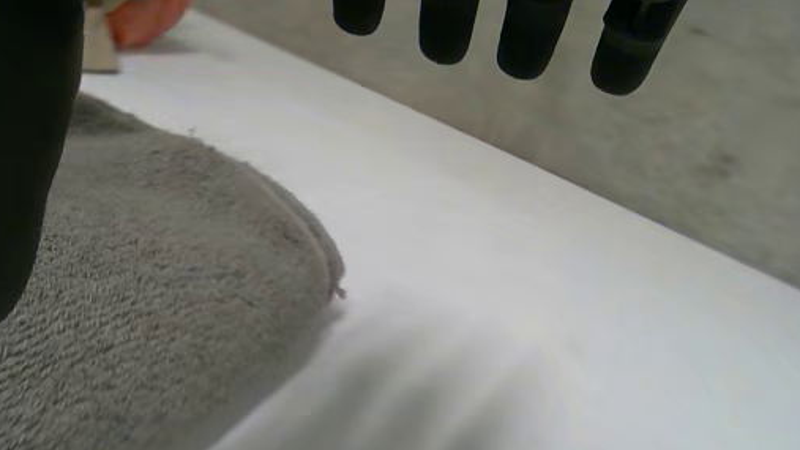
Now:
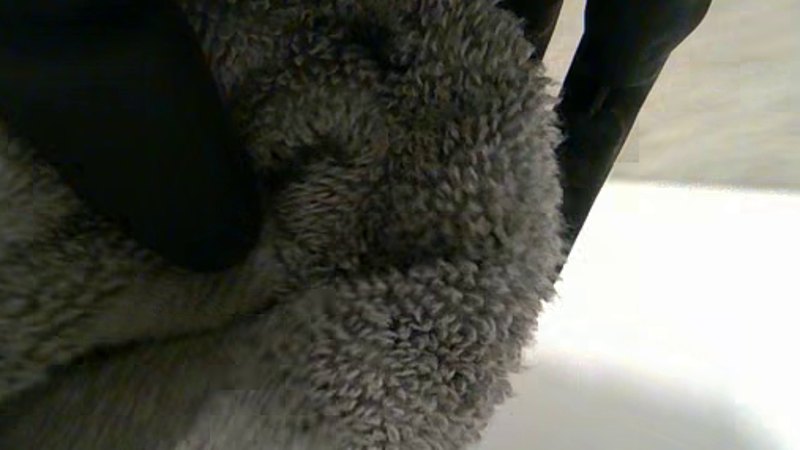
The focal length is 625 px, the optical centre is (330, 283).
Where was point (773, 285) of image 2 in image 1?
[789, 377]
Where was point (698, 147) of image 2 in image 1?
[764, 238]
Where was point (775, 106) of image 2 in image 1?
out of view
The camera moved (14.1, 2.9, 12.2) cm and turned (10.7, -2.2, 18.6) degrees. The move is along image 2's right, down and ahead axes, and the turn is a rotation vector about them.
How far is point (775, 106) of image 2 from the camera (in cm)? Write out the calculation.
Same point in image 1: out of view, so can't triangulate
Estimated depth: about 40.5 cm
